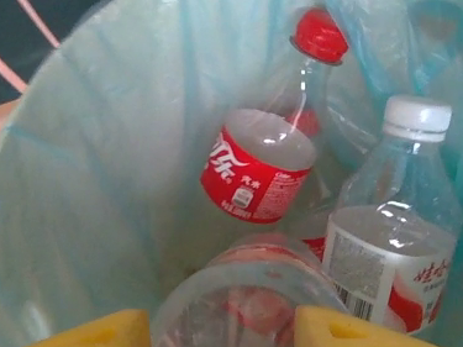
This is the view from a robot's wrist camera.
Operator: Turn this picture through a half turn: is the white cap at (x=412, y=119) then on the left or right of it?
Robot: left
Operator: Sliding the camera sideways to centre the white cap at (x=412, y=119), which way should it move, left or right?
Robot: right
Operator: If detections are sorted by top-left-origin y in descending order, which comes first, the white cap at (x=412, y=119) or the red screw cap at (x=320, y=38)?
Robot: the white cap
